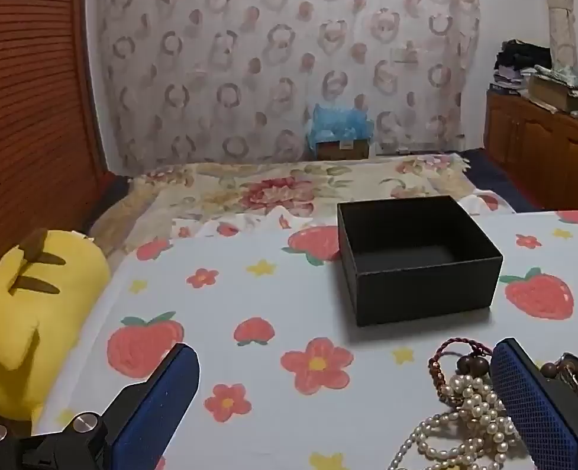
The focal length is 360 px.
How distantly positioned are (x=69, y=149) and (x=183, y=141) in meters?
1.173

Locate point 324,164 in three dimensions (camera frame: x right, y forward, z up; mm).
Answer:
(141, 1461, 288)

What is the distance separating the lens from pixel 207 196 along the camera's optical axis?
1308mm

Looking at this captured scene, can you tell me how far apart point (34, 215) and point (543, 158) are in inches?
85.09

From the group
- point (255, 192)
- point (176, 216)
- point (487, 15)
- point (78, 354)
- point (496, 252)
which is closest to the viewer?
point (496, 252)

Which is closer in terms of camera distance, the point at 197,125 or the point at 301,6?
the point at 301,6

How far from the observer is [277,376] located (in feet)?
0.865

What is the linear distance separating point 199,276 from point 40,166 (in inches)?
32.71

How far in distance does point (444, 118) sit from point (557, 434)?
2320 mm

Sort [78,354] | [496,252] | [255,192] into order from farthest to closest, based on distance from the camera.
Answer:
[255,192], [78,354], [496,252]

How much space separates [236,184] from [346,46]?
3.860ft

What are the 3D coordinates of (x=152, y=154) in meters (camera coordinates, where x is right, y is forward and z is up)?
(-0.892, 2.196, 0.513)

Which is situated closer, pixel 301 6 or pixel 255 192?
pixel 255 192

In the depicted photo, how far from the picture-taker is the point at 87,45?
180.9 centimetres

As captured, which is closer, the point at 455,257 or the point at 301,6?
the point at 455,257

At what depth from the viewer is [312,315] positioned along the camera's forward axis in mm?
318

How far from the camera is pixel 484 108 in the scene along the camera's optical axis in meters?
2.040

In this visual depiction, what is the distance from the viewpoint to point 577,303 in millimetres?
271

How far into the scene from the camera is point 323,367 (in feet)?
0.871

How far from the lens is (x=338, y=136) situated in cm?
202.5

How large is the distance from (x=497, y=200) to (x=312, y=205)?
23.31 inches

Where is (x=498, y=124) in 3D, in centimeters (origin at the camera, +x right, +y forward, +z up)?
(129.2, 193.9, 71.6)

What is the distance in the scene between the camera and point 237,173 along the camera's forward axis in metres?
1.471
